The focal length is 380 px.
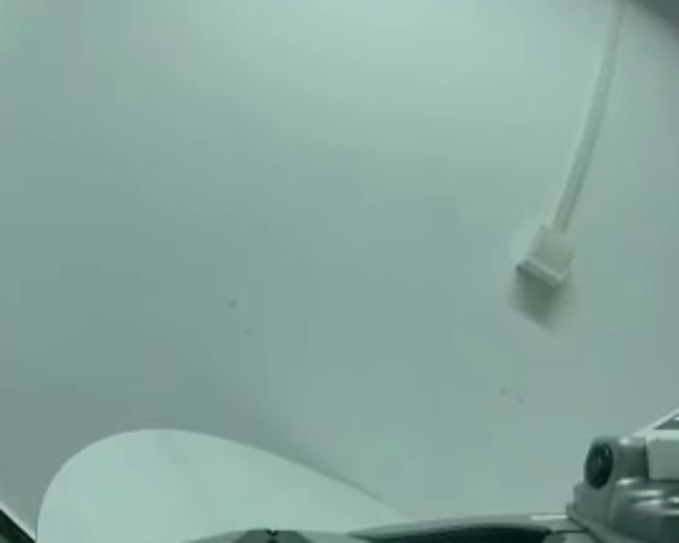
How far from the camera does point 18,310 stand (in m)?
0.78

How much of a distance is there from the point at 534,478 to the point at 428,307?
0.42 metres

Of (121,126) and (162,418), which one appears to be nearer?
(162,418)

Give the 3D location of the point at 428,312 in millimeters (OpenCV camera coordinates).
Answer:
(175, 78, 746)

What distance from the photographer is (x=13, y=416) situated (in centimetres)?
74.0

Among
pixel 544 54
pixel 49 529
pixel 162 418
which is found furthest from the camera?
pixel 544 54

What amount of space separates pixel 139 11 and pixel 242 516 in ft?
4.08

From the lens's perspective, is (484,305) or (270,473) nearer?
(270,473)

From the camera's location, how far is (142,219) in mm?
802

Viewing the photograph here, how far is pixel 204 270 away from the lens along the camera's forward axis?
77.7 centimetres

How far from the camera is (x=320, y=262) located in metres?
0.77

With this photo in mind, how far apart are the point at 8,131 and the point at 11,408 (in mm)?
831

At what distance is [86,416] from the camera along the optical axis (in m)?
0.73

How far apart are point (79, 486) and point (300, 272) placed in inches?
21.87

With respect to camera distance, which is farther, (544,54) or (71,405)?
(544,54)

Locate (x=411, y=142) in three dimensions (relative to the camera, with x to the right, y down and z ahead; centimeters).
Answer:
(15.1, -26.9, 79.9)

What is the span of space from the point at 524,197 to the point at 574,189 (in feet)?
0.38

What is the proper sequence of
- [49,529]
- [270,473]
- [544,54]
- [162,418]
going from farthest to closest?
[544,54], [162,418], [270,473], [49,529]

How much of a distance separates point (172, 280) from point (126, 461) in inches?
18.10

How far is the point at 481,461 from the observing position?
2.287 feet

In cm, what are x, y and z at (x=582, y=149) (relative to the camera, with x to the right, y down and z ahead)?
(52.1, -27.2, 77.9)

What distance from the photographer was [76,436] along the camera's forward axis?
0.73 m

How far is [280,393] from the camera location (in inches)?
28.81
